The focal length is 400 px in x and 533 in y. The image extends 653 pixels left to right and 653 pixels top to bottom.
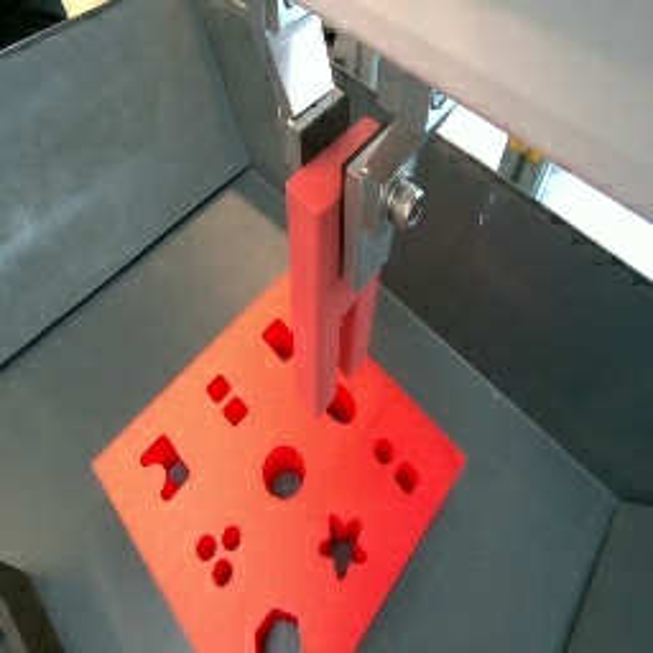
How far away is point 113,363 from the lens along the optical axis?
436mm

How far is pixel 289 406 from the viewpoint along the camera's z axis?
363 millimetres

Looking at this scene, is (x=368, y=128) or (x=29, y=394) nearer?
(x=368, y=128)

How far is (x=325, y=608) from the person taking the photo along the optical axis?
0.294 m

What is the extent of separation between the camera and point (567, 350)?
35.0 cm

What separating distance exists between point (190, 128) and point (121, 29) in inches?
4.29

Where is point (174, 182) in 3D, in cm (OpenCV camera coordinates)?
(-18.9, -14.1, 51.9)

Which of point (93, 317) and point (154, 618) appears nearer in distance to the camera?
point (154, 618)

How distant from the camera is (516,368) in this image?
399 millimetres

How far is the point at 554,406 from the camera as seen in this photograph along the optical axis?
0.386 m

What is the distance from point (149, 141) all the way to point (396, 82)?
1.572ft

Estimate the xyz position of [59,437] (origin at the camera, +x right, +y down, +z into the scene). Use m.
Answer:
(-0.262, 0.084, 0.398)

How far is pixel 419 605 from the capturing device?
0.340 m

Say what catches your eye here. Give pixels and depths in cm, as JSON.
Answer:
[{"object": "peg", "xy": [327, 320], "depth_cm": 15.2}]

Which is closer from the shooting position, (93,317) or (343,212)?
(343,212)

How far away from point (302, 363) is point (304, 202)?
2.66 inches

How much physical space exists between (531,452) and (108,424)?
43.2 cm

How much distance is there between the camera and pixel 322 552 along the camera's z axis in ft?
1.064
